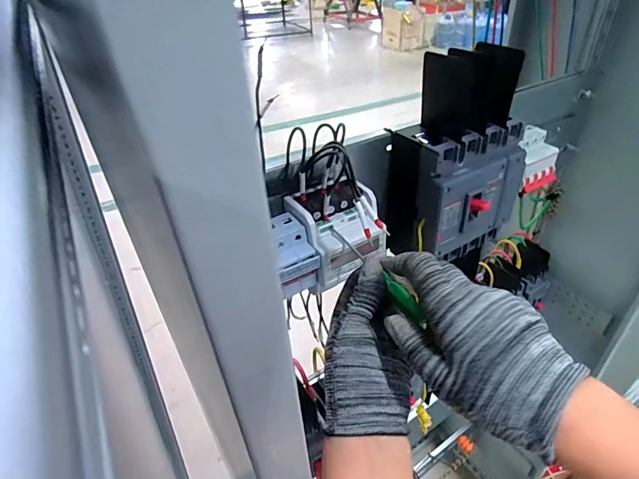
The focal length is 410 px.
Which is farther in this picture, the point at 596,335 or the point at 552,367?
the point at 596,335

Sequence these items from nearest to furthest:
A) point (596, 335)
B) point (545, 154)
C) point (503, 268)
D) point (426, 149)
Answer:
point (426, 149)
point (545, 154)
point (503, 268)
point (596, 335)

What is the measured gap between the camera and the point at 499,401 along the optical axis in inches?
9.04

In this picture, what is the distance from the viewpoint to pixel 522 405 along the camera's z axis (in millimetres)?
223

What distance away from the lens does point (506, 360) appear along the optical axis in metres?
0.232

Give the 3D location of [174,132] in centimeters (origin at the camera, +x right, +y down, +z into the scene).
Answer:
(-3.7, -2.8, 10.9)

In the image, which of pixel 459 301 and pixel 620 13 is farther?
pixel 620 13

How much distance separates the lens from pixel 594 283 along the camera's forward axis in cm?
75.0

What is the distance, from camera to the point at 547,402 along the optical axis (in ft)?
0.718

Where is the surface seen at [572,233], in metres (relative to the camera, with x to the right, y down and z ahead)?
(0.498, -0.011, 0.754)

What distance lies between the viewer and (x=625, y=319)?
0.722m

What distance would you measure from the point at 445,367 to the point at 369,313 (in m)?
0.076

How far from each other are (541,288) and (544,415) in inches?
23.27

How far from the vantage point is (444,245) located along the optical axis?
45.1 cm

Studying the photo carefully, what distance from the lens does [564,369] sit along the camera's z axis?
231 millimetres

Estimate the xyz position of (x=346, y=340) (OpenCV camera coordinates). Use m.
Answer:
(0.021, 0.075, 0.301)

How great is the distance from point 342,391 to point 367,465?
50mm

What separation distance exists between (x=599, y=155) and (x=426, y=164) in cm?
45.6

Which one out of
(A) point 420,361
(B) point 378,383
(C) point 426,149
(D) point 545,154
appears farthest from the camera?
(D) point 545,154

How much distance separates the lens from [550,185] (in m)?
0.692

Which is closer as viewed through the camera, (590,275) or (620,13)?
(620,13)

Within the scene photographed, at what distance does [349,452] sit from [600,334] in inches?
28.05

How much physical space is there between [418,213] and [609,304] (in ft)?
1.834
